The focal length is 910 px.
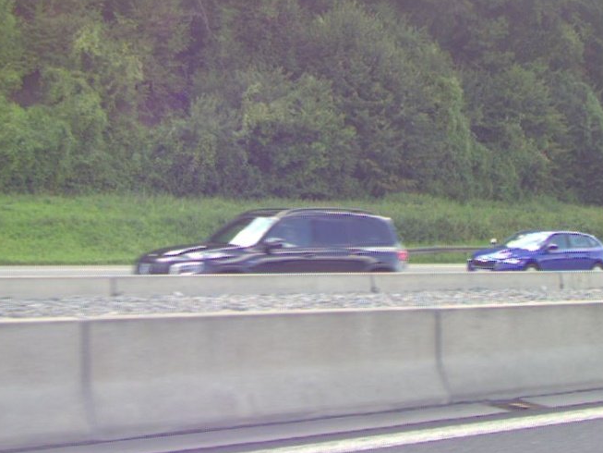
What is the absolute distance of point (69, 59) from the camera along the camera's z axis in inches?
2136

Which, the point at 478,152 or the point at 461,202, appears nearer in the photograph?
the point at 461,202

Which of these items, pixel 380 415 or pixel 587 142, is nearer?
pixel 380 415

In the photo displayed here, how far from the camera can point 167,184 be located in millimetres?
48904

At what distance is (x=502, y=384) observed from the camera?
8.89 metres

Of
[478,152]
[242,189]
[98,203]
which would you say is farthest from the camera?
[478,152]

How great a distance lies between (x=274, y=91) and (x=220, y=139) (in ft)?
22.8

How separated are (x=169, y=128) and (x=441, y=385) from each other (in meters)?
42.2

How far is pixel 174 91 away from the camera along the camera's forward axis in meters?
59.8

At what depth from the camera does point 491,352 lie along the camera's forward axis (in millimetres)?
9043

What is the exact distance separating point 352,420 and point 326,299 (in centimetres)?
234

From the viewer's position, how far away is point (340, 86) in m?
59.8

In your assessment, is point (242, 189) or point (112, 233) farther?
point (242, 189)

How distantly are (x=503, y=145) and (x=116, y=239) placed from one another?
40.4 m

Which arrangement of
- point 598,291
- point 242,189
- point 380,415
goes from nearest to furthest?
point 380,415 → point 598,291 → point 242,189

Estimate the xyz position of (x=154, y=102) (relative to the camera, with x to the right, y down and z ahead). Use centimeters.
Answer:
(-889, -722, 5426)

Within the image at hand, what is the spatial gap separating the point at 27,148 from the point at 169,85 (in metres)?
17.1

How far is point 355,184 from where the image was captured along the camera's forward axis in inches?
2291

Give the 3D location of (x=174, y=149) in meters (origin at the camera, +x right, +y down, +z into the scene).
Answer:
(-7.09, -4.12, 49.98)

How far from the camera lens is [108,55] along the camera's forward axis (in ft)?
164

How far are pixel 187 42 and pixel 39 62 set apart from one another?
56.4ft

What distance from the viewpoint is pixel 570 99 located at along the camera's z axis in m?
74.3

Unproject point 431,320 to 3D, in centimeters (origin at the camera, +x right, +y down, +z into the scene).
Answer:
(118, 83, 857)
